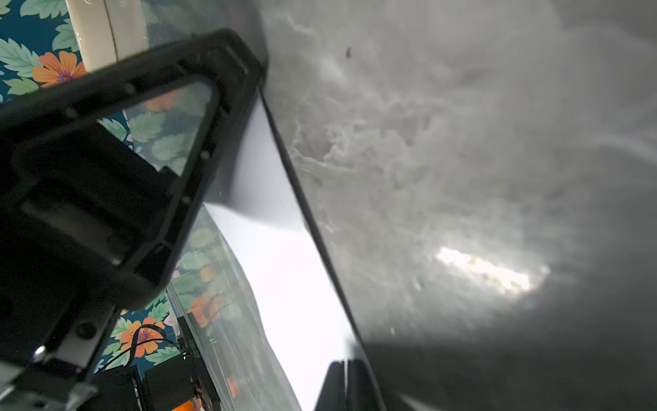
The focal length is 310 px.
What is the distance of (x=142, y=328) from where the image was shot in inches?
28.52

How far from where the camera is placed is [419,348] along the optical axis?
0.073 meters

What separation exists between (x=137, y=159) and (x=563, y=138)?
0.125 metres

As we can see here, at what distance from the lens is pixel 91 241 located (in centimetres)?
9.5

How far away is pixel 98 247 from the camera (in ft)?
0.314

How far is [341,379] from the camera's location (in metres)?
0.084

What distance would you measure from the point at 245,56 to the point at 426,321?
88 millimetres

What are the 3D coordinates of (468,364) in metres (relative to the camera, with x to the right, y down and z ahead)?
(0.029, 0.030, 0.062)

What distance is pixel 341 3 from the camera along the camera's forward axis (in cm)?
6.8

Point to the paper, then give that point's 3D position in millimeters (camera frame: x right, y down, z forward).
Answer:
(288, 278), at (-16, 27, 124)

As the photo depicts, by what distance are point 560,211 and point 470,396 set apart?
0.042 metres

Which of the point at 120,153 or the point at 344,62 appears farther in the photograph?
the point at 120,153

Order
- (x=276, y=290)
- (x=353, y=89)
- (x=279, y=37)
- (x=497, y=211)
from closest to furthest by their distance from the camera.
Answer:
(x=497, y=211) < (x=353, y=89) < (x=279, y=37) < (x=276, y=290)

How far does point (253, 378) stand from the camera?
0.211m

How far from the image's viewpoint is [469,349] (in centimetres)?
6.1

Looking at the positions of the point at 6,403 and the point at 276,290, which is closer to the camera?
the point at 6,403

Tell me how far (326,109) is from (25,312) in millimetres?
97

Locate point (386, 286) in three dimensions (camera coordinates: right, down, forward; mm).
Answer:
(15, 19, 78)
